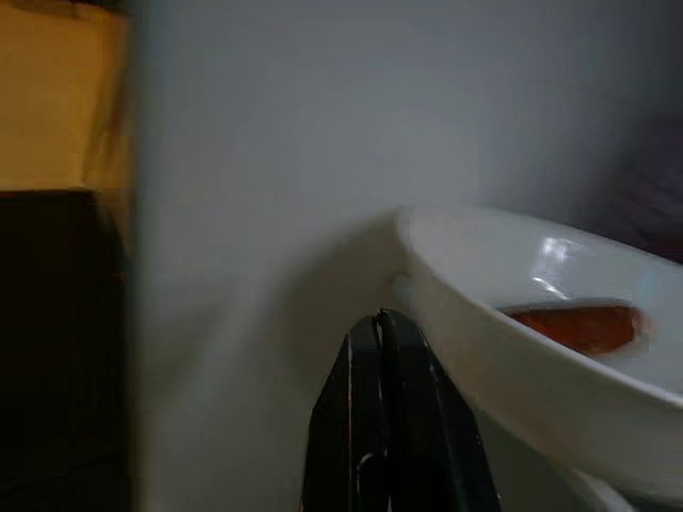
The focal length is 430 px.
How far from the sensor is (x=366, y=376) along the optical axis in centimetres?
7.8

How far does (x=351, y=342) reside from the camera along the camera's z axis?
0.293 ft

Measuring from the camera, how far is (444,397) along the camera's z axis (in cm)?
7.6

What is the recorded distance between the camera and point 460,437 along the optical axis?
6.9 cm

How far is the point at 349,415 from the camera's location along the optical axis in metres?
0.07

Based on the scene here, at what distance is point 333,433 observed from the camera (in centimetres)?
6.8

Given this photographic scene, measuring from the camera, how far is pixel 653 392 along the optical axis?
0.10 m

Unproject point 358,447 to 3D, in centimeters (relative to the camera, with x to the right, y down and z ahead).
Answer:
(0.3, 3.0, 6.5)

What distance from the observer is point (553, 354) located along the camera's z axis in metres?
0.10

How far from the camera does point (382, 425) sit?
0.07 metres
